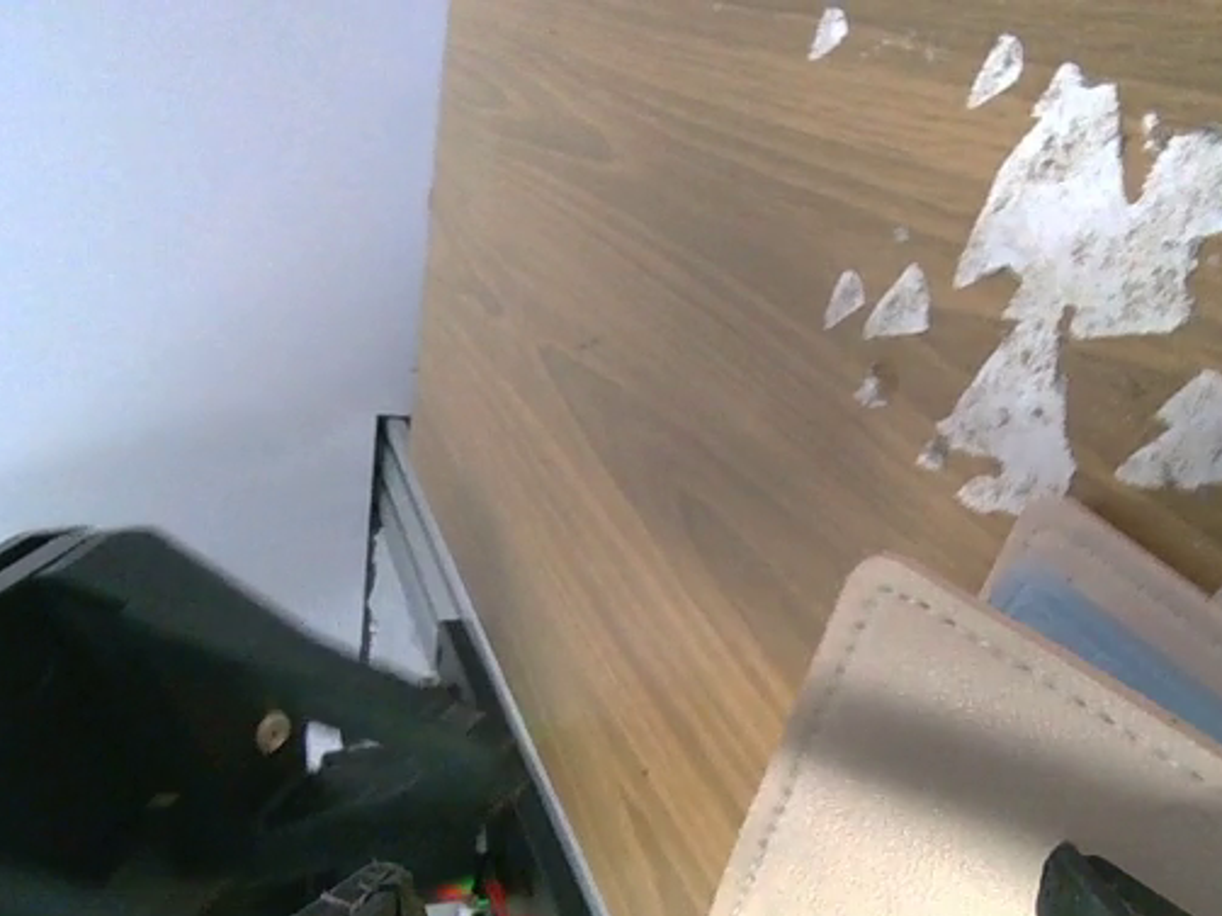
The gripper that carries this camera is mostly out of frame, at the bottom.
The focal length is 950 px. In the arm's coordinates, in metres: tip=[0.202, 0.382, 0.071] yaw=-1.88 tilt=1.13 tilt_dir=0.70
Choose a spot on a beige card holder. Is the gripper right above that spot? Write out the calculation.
Beige card holder: at (953, 747)
Where the gripper would land: (924, 880)
Error right in the image ≈ 0.007 m
Error up in the image ≈ 0.016 m
Image right, in the arm's axes = (cos(yaw), sin(yaw)) = (cos(-1.88), sin(-1.88)) = (-0.304, -0.953)
Image up, in the arm's axes = (-sin(yaw), cos(yaw)) = (0.953, -0.304)
Move = error right * image right + error up * image up = 0.007 * (-0.304, -0.953) + 0.016 * (0.953, -0.304) = (0.013, -0.012) m
New position = tip + move = (0.202, 0.382) + (0.013, -0.012) = (0.215, 0.370) m
Distance to move = sqrt(0.013^2 + (-0.012)^2) = 0.018 m
Lined up (within 0.02 m)? 0.018 < 0.02, so yes
